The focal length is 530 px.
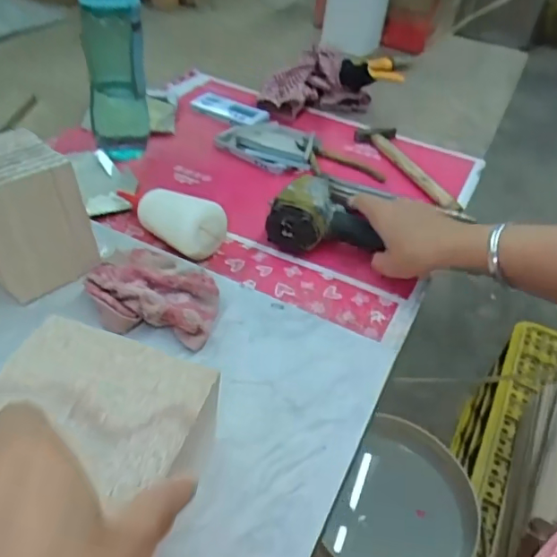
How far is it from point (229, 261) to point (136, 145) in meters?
0.308

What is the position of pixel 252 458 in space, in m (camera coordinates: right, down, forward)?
(-0.020, 0.136, 0.403)

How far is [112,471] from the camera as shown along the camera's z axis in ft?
0.941

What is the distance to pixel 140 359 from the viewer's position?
34.7 cm

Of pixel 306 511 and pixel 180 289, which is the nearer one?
pixel 306 511

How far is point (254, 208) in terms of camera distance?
66.5cm

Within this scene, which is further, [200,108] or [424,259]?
[200,108]

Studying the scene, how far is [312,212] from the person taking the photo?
1.924 feet

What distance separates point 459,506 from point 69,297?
62.7 cm

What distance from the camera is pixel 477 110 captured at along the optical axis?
3.551ft

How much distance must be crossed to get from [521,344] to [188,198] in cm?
81.9

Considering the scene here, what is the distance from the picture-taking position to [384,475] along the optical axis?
2.605 ft

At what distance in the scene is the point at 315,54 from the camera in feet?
3.251

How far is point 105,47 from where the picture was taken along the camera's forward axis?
680mm

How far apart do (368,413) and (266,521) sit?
130mm

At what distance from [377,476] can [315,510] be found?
17.84 inches

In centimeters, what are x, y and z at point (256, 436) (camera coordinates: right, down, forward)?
(-1.7, 12.4, 41.9)

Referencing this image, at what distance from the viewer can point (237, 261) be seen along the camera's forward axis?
598 mm

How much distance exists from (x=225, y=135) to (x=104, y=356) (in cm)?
55.9

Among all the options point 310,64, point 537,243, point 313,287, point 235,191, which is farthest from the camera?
point 310,64

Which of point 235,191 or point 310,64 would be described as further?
point 310,64

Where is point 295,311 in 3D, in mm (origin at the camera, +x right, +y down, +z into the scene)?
(17, 33, 530)

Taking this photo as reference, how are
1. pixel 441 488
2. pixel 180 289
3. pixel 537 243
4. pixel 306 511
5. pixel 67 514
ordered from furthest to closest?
1. pixel 441 488
2. pixel 180 289
3. pixel 537 243
4. pixel 306 511
5. pixel 67 514
